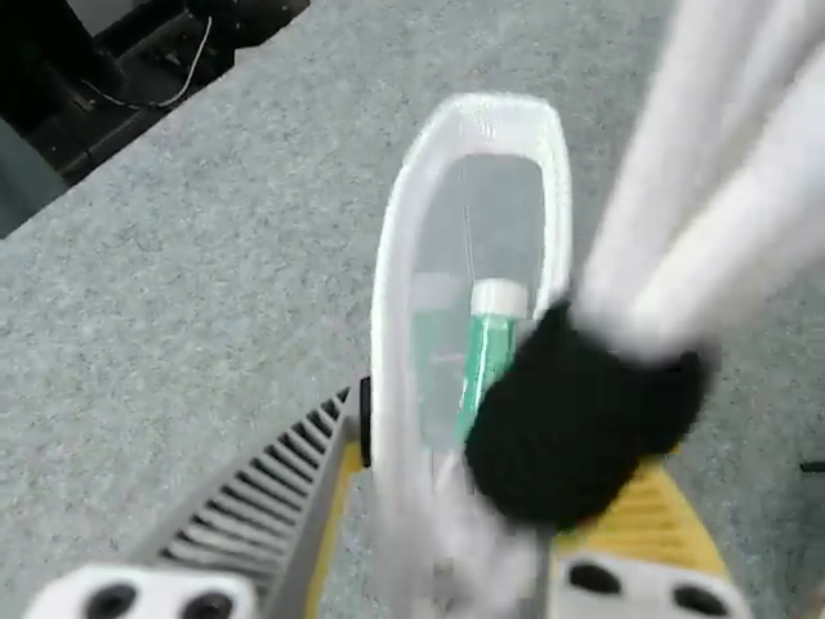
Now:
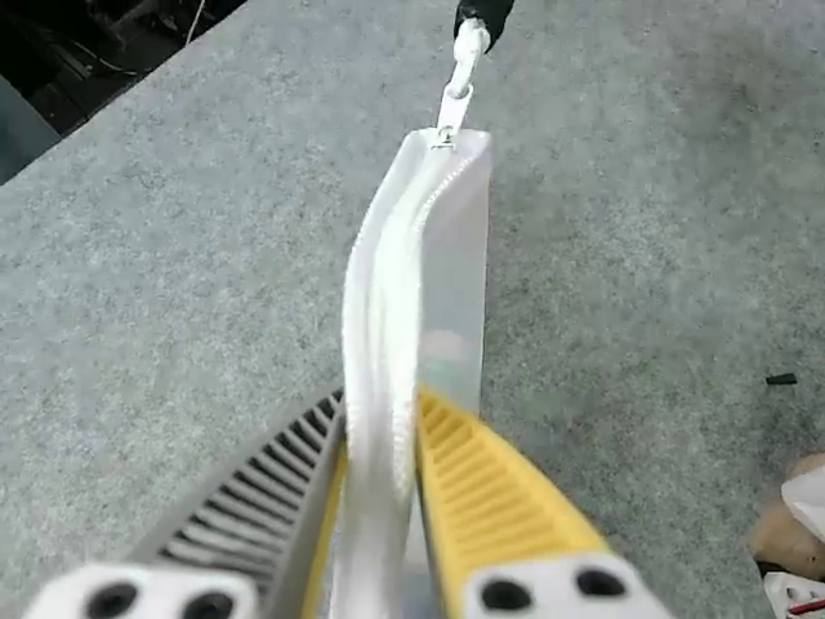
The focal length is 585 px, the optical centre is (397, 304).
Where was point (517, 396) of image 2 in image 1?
hidden
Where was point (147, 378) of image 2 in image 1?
[141, 458]
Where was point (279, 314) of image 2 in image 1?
[279, 389]
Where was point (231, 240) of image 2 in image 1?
[230, 308]
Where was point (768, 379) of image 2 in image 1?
[802, 466]
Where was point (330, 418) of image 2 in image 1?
on the gripper
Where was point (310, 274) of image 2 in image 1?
[312, 345]
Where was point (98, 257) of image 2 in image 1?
[92, 325]
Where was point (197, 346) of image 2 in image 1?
[194, 423]
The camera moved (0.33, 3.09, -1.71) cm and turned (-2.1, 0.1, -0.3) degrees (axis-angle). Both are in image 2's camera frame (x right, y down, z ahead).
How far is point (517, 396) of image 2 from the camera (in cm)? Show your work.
In image 1: hidden, so can't triangulate
Depth by eye ≈ 32.7 cm
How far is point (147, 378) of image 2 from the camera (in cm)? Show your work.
In image 1: (141, 458)
Lens distortion: small
With the camera's turn undone = (141, 458) rotated by (2.1, -0.1, 0.3) degrees = (141, 434)
Shift in y = 434 − 378 = 56 px
Pixels from centre = 434 − 304 = 130 px
Depth = (focal length × move down − pixels from centre × move ahead) / shift = (585 × 3.09 − 130 × (-1.71)) / 56 = (1807.65 − (-222.3)) / 56 = 2029.95 / 56 = 36.2 cm
